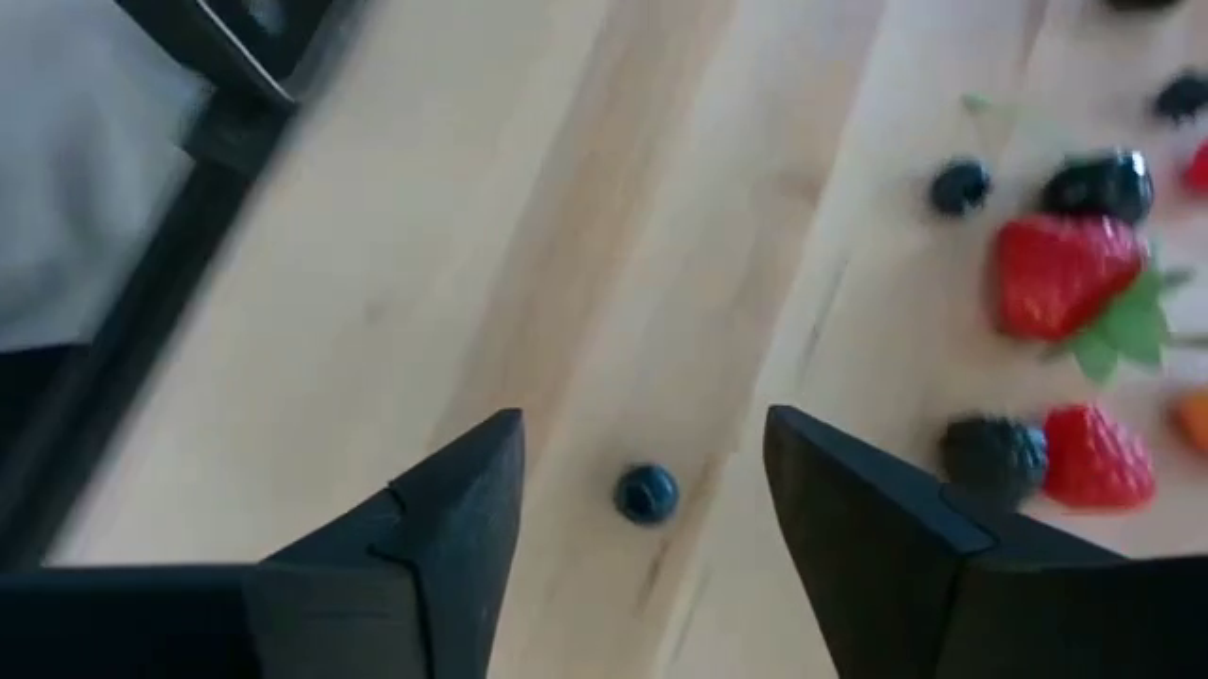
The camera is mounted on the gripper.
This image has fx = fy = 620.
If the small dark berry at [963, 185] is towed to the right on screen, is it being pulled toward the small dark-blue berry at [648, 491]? no
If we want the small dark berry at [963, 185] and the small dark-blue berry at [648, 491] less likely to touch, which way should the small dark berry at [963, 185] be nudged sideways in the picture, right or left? right
